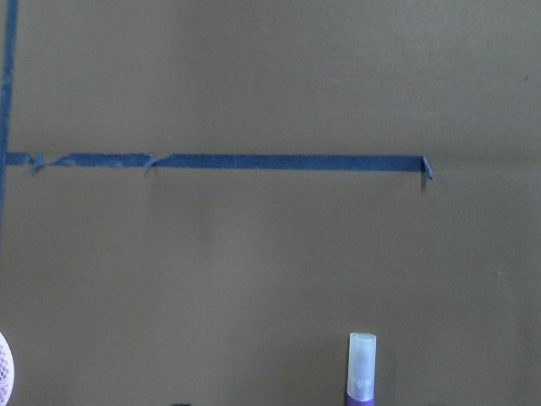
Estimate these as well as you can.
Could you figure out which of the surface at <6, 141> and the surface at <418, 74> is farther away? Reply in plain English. It's the surface at <6, 141>.
